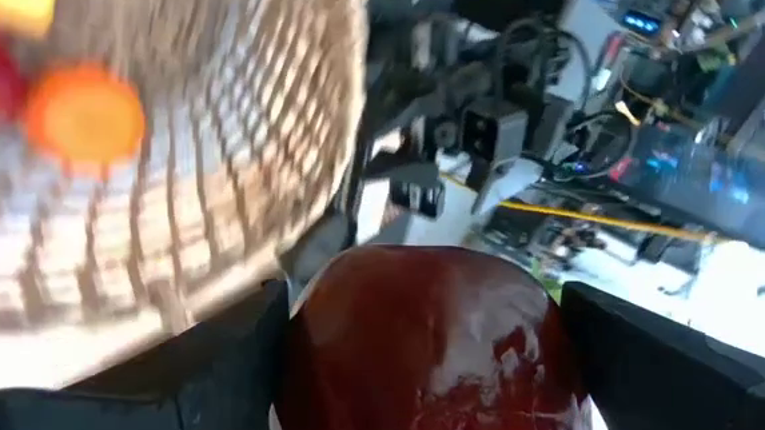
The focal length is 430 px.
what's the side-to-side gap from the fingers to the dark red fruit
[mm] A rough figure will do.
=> Left by 4 millimeters
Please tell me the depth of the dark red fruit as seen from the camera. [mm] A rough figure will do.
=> 82 millimeters
